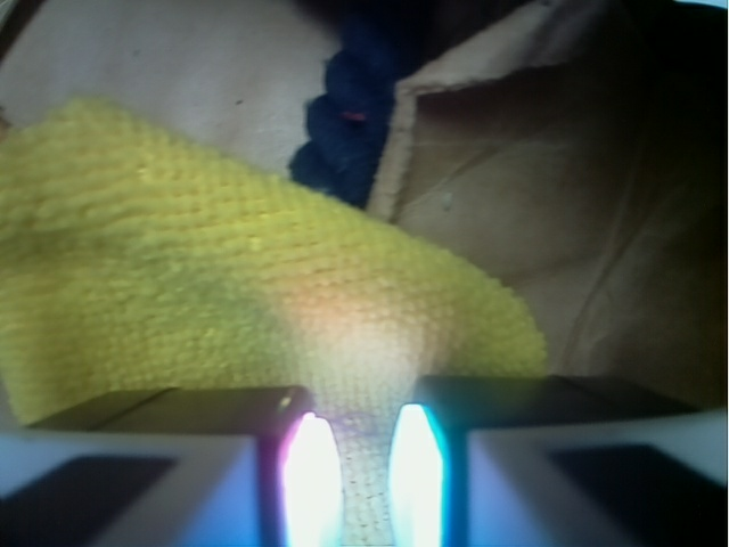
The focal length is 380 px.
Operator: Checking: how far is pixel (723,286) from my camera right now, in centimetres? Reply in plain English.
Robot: Pixel (723,286) appears at a camera distance of 7.1 centimetres.
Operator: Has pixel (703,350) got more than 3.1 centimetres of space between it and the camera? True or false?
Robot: True
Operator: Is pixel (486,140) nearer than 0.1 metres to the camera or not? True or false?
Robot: True
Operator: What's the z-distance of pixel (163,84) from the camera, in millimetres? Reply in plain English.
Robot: Along the camera's viewing axis, pixel (163,84) is 85 millimetres out.
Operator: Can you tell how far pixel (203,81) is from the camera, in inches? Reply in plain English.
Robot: In camera coordinates, pixel (203,81) has a depth of 3.3 inches.
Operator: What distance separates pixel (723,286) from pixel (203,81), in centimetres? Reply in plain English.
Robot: A straight line from pixel (723,286) to pixel (203,81) would be 12.4 centimetres long.
